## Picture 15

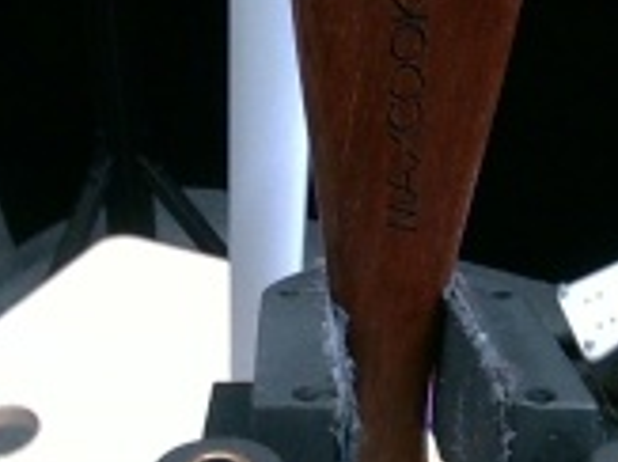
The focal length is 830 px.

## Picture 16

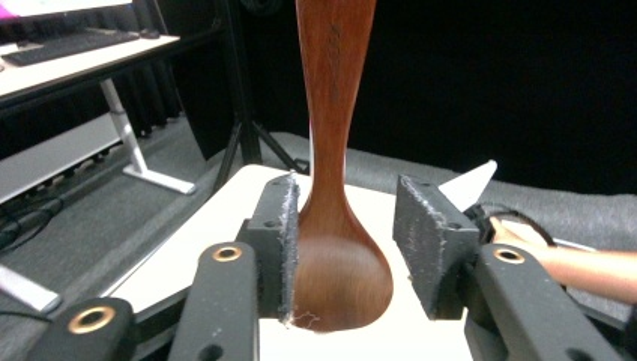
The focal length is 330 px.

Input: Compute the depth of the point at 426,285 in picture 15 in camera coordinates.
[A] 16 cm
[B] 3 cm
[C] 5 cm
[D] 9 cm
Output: [D] 9 cm
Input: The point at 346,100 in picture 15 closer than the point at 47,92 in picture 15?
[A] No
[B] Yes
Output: [B] Yes
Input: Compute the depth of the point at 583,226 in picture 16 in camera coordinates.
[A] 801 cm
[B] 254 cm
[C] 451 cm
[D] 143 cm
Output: [D] 143 cm
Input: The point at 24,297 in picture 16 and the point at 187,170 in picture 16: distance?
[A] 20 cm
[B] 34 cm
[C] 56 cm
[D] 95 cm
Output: [D] 95 cm
